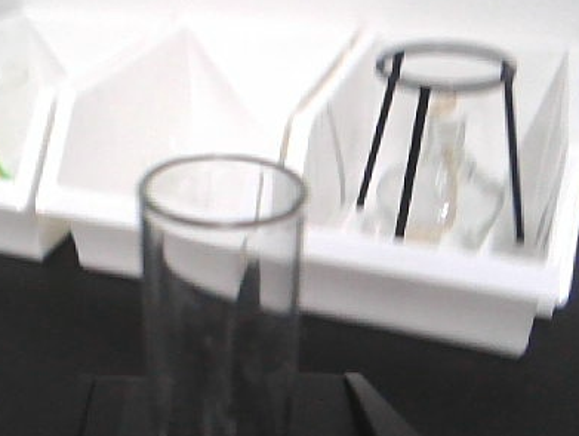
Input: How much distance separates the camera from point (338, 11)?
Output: 583 mm
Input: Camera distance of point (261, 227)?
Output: 91 mm
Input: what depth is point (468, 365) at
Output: 418 mm
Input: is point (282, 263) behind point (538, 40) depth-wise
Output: nope
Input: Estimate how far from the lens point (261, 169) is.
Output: 109 mm
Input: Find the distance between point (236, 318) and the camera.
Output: 89 mm
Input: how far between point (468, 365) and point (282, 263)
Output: 348 mm
